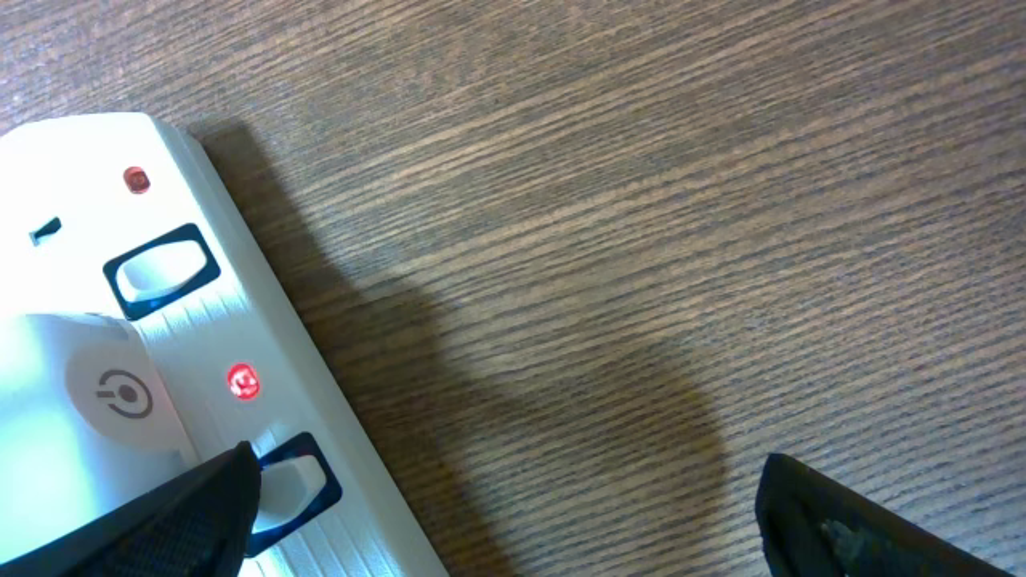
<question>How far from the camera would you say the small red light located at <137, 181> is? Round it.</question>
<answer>12 cm.</answer>
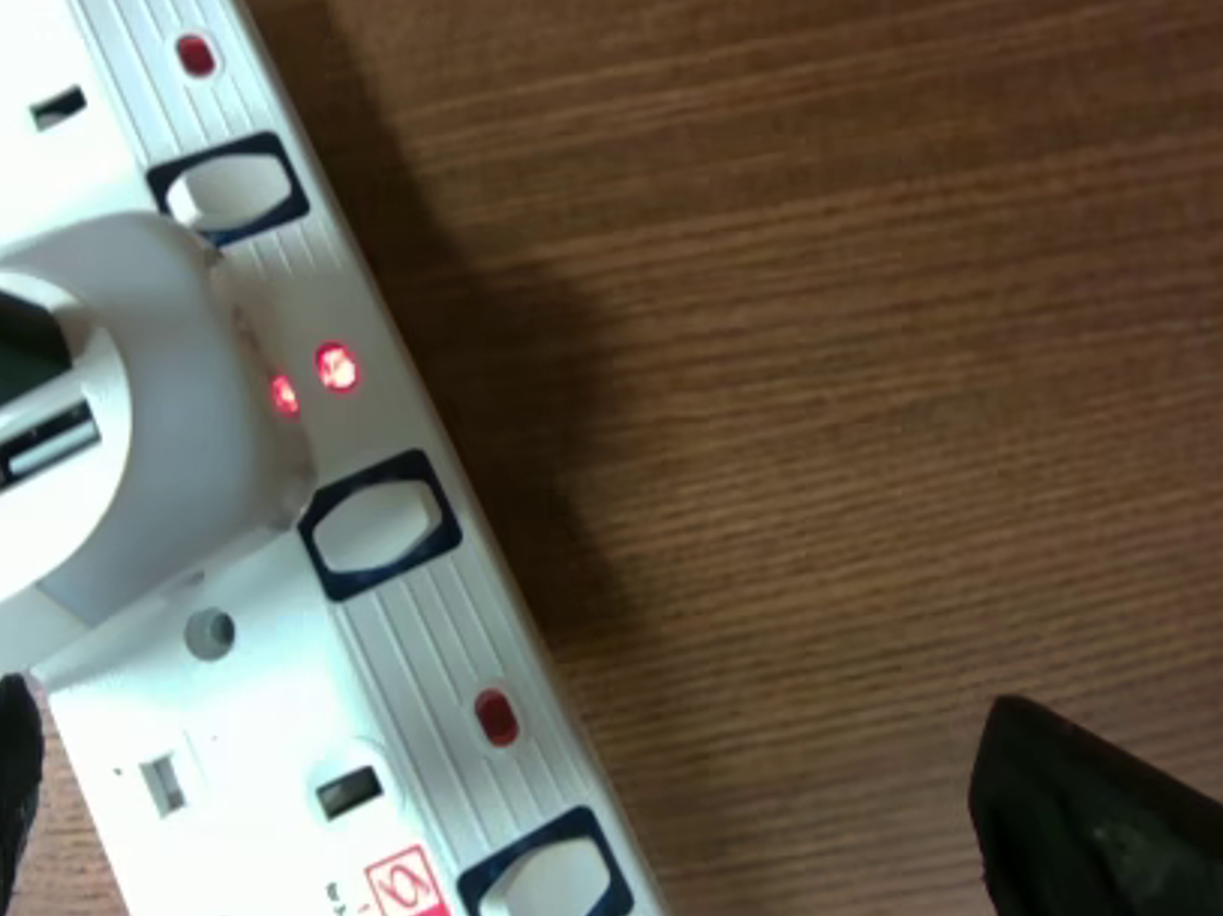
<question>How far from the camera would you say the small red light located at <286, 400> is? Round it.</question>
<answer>12 cm.</answer>
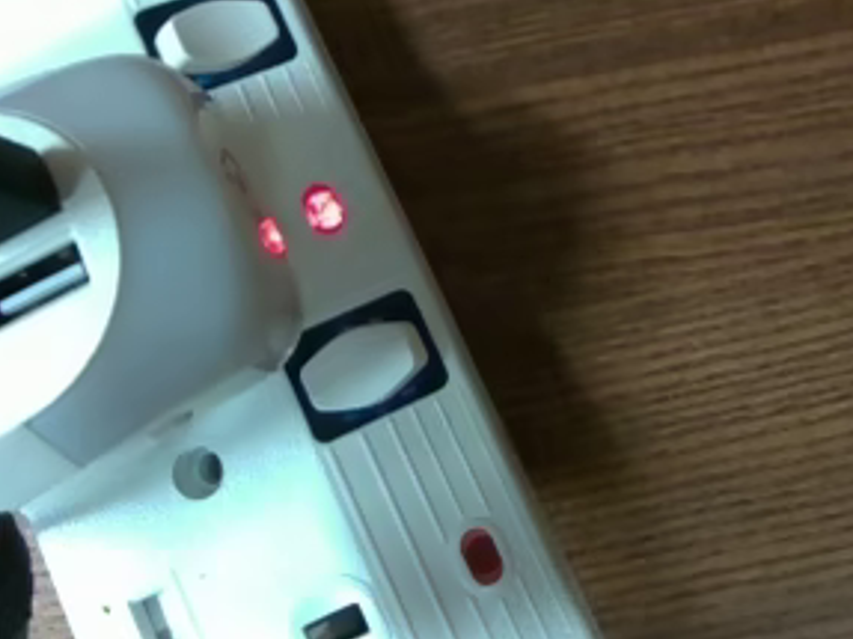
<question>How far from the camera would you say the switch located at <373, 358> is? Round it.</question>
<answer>14 cm.</answer>
